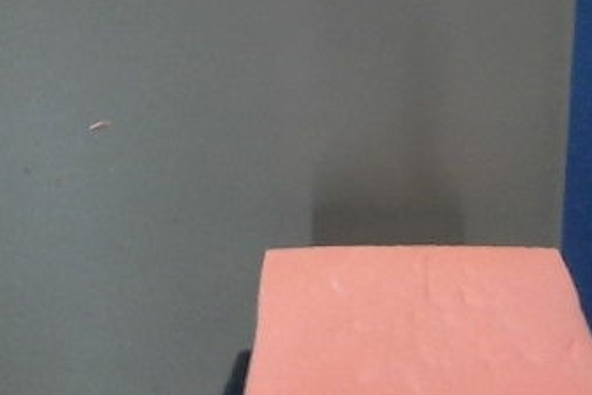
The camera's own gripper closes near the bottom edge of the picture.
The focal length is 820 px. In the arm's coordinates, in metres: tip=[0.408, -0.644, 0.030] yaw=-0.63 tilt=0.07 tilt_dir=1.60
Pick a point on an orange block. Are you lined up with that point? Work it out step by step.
Orange block: pixel (431, 381)
Going straight down, the gripper lands at: (418, 390)
Gap right in the image ≈ 0.001 m
Gap up in the image ≈ 0.016 m
Image right, in the arm's axes = (cos(yaw), sin(yaw)) = (cos(-0.63), sin(-0.63)) = (0.808, -0.589)
Image up, in the arm's axes = (-sin(yaw), cos(yaw)) = (0.589, 0.808)
Move = gap right * image right + gap up * image up = 0.001 * (0.808, -0.589) + 0.016 * (0.589, 0.808) = (0.010, 0.012) m
Goal = tip + move = (0.408, -0.644) + (0.010, 0.012) = (0.418, -0.632) m
Length of the move = sqrt(0.010^2 + 0.012^2) = 0.016 m
Lined up (within 0.02 m)? 0.016 < 0.02, so yes
